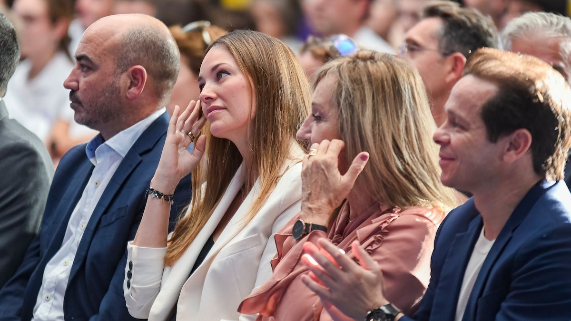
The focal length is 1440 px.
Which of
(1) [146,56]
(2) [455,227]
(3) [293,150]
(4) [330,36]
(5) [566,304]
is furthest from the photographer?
(4) [330,36]

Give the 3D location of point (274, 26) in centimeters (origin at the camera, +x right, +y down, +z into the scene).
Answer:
(-8, -97, 1035)

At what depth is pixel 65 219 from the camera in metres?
5.95

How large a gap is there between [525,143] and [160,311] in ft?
6.34

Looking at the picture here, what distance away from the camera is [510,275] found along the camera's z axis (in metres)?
3.21

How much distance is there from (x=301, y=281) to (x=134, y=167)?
2028 millimetres

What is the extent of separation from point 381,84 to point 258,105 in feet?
3.27

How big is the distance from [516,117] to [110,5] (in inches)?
327

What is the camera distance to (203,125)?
5.40 meters

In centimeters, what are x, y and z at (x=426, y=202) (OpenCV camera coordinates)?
(39, 12, 397)

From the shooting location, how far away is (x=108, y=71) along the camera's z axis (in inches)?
237

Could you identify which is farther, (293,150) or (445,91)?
(445,91)

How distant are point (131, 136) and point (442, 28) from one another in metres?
1.91

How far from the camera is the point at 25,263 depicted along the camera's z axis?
6.10m

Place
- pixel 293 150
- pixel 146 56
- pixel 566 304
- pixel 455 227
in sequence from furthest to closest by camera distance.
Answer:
pixel 146 56 → pixel 293 150 → pixel 455 227 → pixel 566 304

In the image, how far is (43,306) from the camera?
5.65 m

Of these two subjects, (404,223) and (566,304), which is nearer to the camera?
(566,304)

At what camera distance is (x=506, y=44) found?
620cm

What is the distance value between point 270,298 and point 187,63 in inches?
171

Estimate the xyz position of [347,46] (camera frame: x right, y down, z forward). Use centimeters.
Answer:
(33, -61, 771)

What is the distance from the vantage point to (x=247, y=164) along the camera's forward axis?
5.18 metres

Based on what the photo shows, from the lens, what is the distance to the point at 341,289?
3.37m

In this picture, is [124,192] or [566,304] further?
[124,192]
